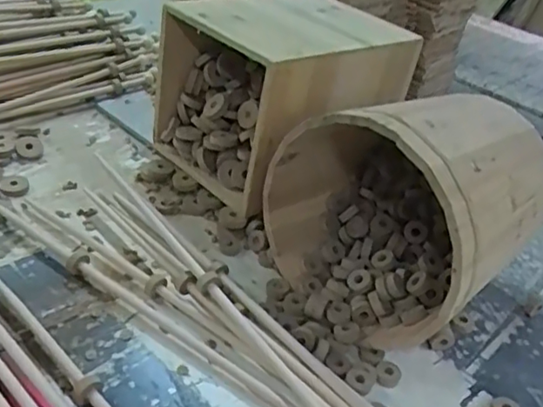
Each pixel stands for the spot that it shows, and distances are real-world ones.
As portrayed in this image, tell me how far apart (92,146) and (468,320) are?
1.802 ft

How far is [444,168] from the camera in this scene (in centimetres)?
47.6

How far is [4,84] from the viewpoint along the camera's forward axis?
84.7cm

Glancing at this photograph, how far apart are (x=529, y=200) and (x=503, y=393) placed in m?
0.189

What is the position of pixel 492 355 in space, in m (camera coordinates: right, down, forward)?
(0.228, 0.157, 0.606)

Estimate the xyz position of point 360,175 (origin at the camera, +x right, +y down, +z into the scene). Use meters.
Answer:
(0.106, -0.034, 0.695)

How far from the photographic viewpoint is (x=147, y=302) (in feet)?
1.983

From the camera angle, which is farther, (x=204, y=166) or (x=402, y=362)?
(x=204, y=166)

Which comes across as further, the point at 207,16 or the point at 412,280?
the point at 207,16

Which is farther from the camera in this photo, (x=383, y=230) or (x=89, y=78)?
(x=89, y=78)

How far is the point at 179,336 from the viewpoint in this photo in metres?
0.575

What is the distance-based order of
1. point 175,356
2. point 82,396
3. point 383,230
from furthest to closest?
point 383,230 > point 175,356 > point 82,396

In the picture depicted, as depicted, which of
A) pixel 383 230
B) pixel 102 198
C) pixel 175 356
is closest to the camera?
pixel 175 356

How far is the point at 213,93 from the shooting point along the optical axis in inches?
29.47

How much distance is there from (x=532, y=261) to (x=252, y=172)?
372mm

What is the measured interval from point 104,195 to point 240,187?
7.11 inches

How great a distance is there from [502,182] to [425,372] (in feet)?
0.654

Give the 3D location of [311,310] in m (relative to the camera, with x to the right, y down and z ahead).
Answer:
(0.040, 0.109, 0.595)

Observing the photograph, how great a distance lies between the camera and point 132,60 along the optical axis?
955mm

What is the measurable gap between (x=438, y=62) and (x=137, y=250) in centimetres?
137.8

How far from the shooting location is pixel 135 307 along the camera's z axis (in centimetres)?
60.0

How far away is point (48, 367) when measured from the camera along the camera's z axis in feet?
1.715

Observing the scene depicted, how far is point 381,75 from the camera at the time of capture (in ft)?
2.374
